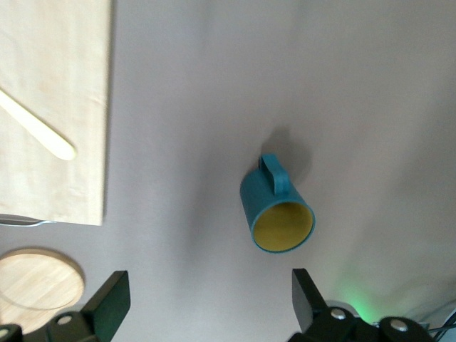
Tell me how far into the scene the handle at (276, 174) sits, measured from the camera. (in millimeters) Reply in plain English. Answer: 318 millimeters or so.
Verify: width of the cup > 90 millimeters? (Y/N) Answer: N
Let me know the depth of the cup. (in millimeters) Reply in plain English. Answer: The camera is 360 millimeters from the cup.
How long is the cup in reality in millimeters? Reply in plain English. Answer: 115 millimeters, roughly.
Would the handle at (276, 174) go between two walls 50 millimeters apart? (Y/N) Answer: Y
